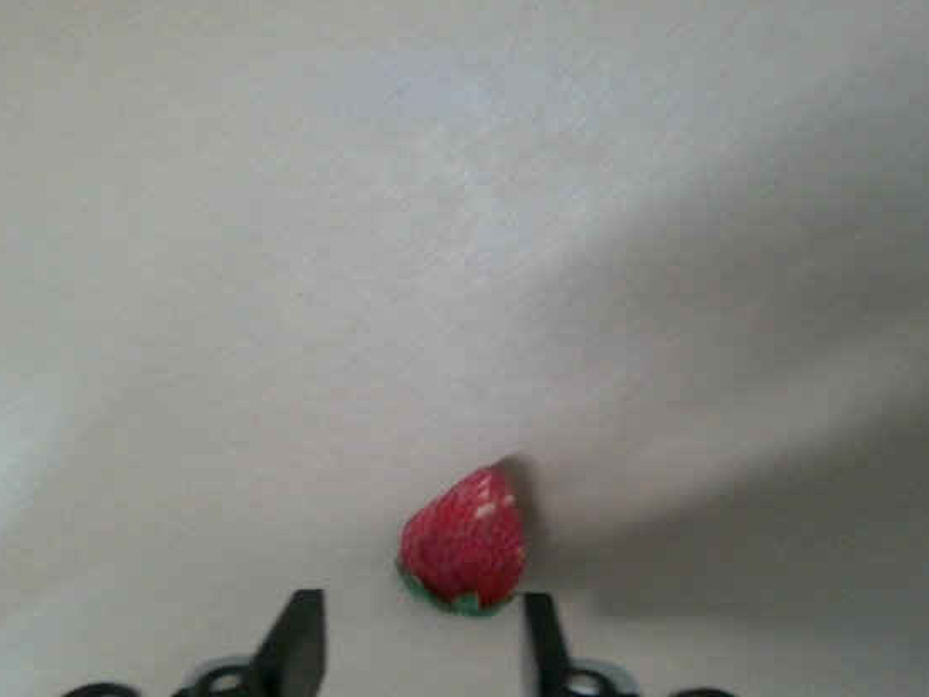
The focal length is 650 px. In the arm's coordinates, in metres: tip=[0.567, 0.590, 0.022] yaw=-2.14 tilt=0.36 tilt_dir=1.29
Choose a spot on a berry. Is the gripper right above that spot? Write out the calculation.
Berry: pixel (465, 542)
Where the gripper would land: (441, 605)
Offset right in the picture ≈ 0.006 m
Offset up in the picture ≈ 0.020 m
Picture right, in the arm's axes = (cos(yaw), sin(yaw)) = (cos(-2.14), sin(-2.14)) = (-0.539, -0.842)
Picture up, in the arm's axes = (-sin(yaw), cos(yaw)) = (0.842, -0.539)
Move = offset right · picture right + offset up · picture up = 0.006 · (-0.539, -0.842) + 0.020 · (0.842, -0.539) = (0.014, -0.016) m
New position = tip + move = (0.567, 0.590) + (0.014, -0.016) = (0.581, 0.574) m
Distance to move = √(0.014² + (-0.016)²) = 0.021 m
Lined up (within 0.02 m)? 0.021 ≥ 0.02, so no
